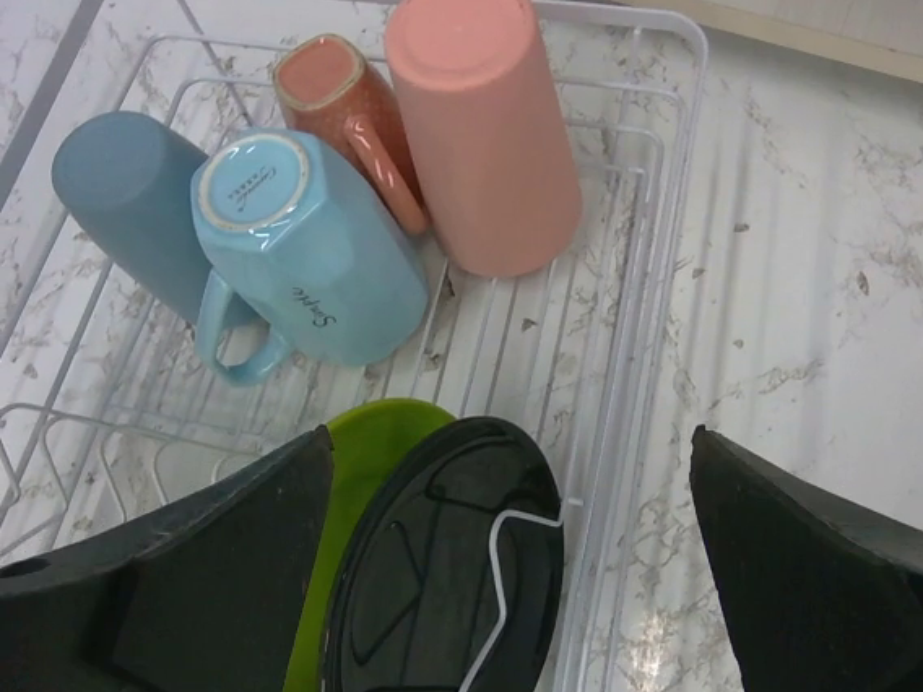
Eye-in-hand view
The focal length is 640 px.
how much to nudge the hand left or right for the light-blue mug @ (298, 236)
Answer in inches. 3.3 inches left, approximately.
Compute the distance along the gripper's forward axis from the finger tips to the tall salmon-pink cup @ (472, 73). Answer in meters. Approximately 0.153 meters.
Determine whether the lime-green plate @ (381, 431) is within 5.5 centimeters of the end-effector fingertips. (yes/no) no
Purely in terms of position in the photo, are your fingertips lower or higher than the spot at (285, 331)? In the photo, the fingertips appear lower than the spot at (285, 331).
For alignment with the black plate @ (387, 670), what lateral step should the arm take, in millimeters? Roughly 45 millimeters left for the black plate @ (387, 670).
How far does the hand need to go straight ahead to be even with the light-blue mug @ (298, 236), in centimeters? 11.6 centimeters along the approach axis.
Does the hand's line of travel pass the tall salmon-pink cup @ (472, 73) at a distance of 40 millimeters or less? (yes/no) yes
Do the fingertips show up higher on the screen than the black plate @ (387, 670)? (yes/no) Yes.
